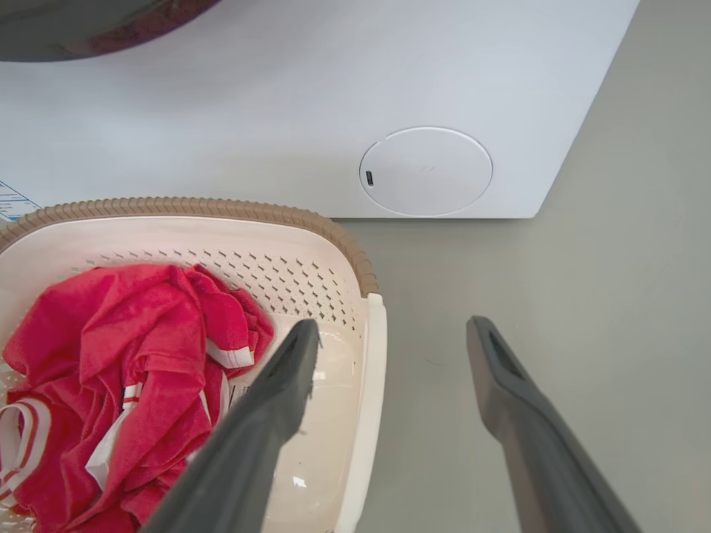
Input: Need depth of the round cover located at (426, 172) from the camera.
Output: 26.2 centimeters
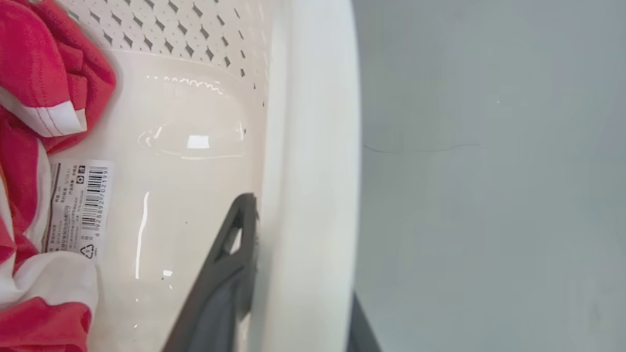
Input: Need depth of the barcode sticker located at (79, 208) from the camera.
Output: 18.4 centimeters
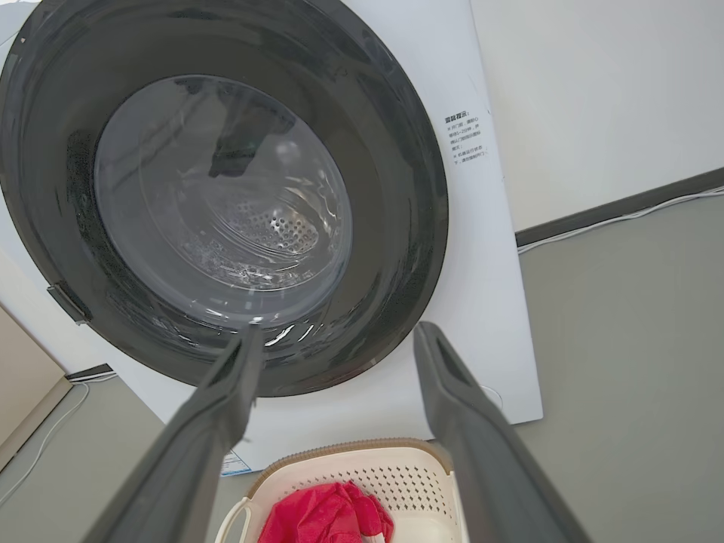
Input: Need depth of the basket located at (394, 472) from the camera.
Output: 49.6 centimeters
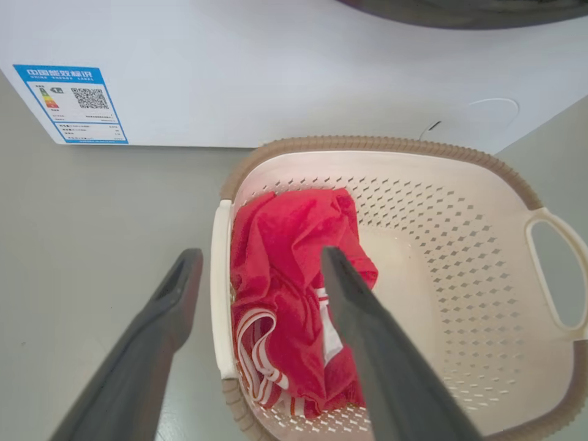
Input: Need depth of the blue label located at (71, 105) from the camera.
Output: 25.1 centimeters
